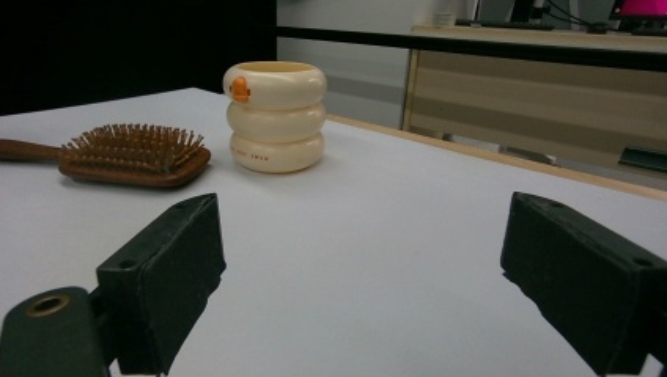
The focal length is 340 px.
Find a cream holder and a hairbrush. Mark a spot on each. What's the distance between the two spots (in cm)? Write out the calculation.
Cream holder: pixel (274, 90), depth: about 31.0 cm
Hairbrush: pixel (153, 156), depth: about 31.5 cm
Gap in the image plane: about 12.8 cm
Depth gap = 31.5 - 31.0 = 0.5 cm
Straight-line distance = sqrt(gap in the image plane^2 + depth gap^2) = sqrt(12.8^2 + 0.5^2) = 12.8 cm
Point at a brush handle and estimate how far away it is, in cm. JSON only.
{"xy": [18, 151], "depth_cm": 34.9}
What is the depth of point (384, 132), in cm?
55.2
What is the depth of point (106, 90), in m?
1.287
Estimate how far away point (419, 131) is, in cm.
156.1
